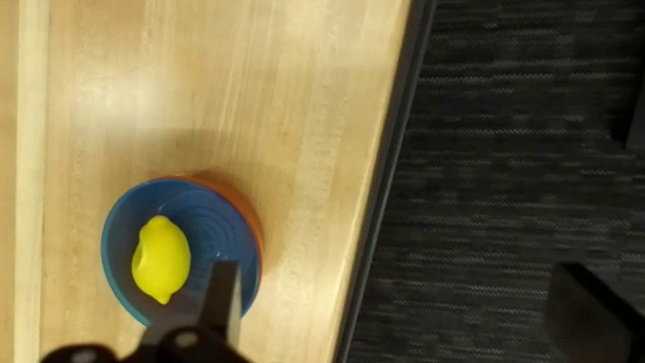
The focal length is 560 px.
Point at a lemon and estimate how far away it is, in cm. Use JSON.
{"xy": [162, 259], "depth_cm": 39.0}
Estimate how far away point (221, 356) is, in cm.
10.8
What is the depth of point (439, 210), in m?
1.42
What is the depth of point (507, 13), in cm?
125.3
